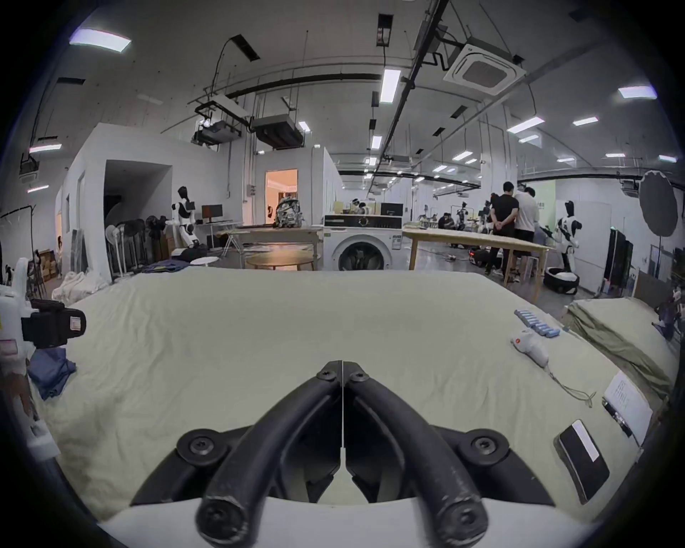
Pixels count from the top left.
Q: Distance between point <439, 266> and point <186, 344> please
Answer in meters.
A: 4.136 meters
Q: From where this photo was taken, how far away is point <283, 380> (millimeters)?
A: 325 millimeters
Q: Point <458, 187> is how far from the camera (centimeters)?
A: 718.8 centimeters
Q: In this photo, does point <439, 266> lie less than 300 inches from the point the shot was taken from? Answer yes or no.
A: yes
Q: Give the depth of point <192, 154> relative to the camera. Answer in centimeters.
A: 387.9 centimeters
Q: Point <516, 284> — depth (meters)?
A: 2.523 meters
